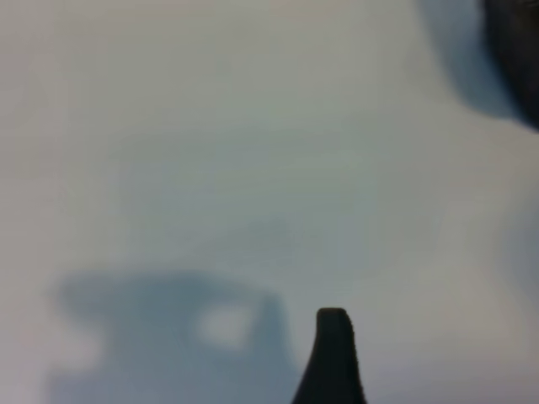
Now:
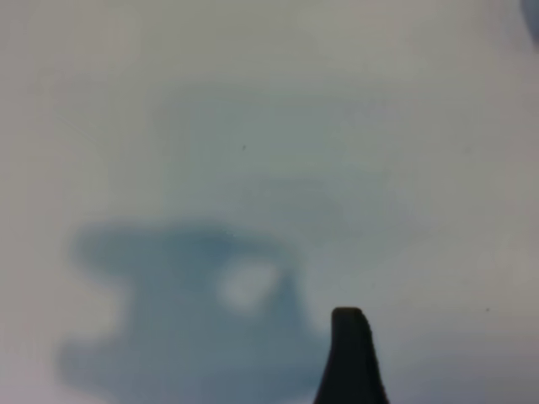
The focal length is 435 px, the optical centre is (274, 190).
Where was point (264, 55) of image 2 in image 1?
[206, 120]
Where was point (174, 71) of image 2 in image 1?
[127, 141]
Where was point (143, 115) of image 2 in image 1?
[101, 184]
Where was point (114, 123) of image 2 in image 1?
[75, 193]
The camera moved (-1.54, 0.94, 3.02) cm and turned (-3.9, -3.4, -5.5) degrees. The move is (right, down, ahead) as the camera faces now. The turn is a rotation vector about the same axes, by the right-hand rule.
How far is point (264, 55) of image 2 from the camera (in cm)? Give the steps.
Same point in image 1: (206, 120)
Lens distortion: small
Corrected for the turn = (206, 120) rotated by (3.9, 3.4, 5.5) degrees = (240, 85)
Disparity in y = 85 - 55 = 30 px
Pixels from centre = 85 - 190 = -105 px
Depth = (focal length * move down - pixels from centre * move ahead) / disparity = (435 * 0.94 - (-105) * 3.02) / 30 = (408.9 - (-317.1)) / 30 = 726 / 30 = 24.2 cm
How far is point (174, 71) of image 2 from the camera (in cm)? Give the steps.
Same point in image 1: (127, 141)
Lens distortion: small
Corrected for the turn = (127, 141) rotated by (3.9, 3.4, 5.5) degrees = (160, 99)
Disparity in y = 99 - 71 = 28 px
Pixels from centre = 99 - 190 = -91 px
Depth = (focal length * move down - pixels from centre * move ahead) / disparity = (435 * 0.94 - (-91) * 3.02) / 28 = (408.9 - (-274.82)) / 28 = 683.72 / 28 = 24.4 cm
